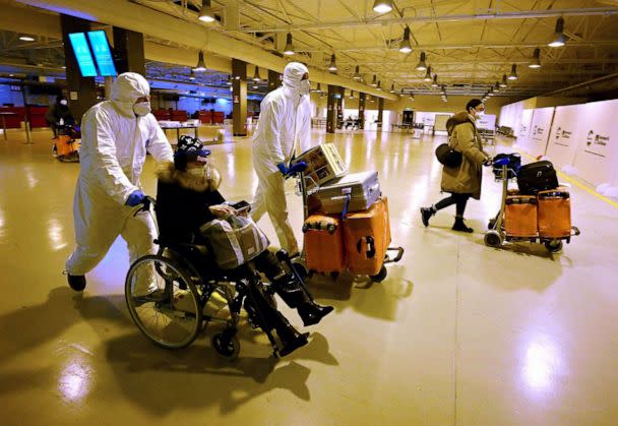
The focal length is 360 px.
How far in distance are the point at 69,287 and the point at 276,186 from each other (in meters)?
1.67

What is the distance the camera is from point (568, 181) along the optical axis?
745 centimetres

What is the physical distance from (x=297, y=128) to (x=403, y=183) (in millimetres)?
3866

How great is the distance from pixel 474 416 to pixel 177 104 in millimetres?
35730

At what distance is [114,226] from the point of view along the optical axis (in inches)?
90.3

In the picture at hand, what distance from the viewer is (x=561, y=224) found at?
10.6 feet

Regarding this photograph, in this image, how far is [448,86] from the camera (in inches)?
1090

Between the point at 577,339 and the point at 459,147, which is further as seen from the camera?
the point at 459,147

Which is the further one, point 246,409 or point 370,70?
point 370,70

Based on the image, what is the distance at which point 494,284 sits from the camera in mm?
2809

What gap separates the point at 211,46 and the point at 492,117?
20970 millimetres

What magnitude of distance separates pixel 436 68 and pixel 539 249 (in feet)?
55.0

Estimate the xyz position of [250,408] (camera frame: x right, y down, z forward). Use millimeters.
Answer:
(-257, 857, 1587)

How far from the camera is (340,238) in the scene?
2445 mm

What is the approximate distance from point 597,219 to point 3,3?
1191cm

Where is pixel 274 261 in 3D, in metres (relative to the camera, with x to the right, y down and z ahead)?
(-0.19, 0.27, 1.98)

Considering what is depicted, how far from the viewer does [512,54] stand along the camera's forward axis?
13.3m

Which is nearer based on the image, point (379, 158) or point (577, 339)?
point (577, 339)

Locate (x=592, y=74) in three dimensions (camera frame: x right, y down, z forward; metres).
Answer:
(13.06, -6.38, 16.67)

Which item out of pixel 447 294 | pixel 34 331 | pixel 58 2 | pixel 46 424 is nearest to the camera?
pixel 46 424

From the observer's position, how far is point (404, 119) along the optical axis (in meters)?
29.1

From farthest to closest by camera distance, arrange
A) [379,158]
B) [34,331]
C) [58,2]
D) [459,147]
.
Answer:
[379,158], [58,2], [459,147], [34,331]

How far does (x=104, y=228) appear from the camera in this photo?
227 cm
